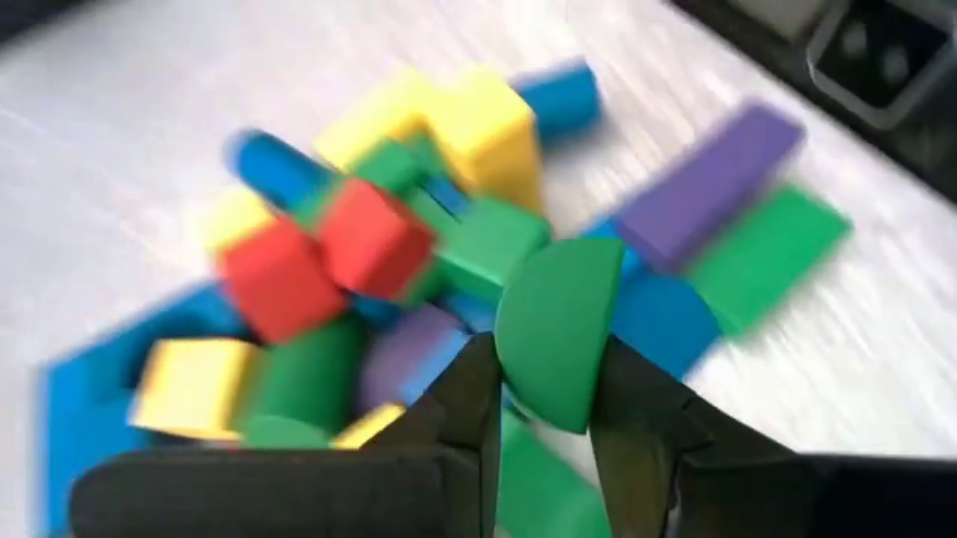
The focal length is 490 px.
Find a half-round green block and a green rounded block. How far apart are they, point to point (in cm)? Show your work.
Half-round green block: at (554, 320), depth ≈ 9.5 cm
Green rounded block: at (301, 398), depth ≈ 15.5 cm
Gap across the image ≈ 7.8 cm
Depth gap = 15.5 − 9.5 = 6.0 cm
Straight-line distance = √(gap across the image² + depth gap²) = √(7.8² + 6.0²) = 9.8 cm
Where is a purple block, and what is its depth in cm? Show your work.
Position in the image: (669, 221)
Opposite edges: (687, 156), (738, 210)
Size in the image = √((738 − 687)² + (210 − 156)²) = 74 px
Actual size ≈ 2.8 cm
Distance from the camera = focal length × actual size ÷ size in the image = 490 × 2.8 ÷ 74 = 18.5 cm
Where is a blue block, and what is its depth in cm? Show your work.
Position in the image: (277, 171)
Opposite edges: (259, 191), (290, 145)
Size in the image = √((290 − 259)² + (191 − 145)²) = 55 px
Actual size ≈ 2.7 cm
Distance from the camera = focal length × actual size ÷ size in the image = 490 × 2.7 ÷ 55 = 24.1 cm
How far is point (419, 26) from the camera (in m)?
0.298
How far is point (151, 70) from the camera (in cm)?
33.9
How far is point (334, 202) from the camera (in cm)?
17.1
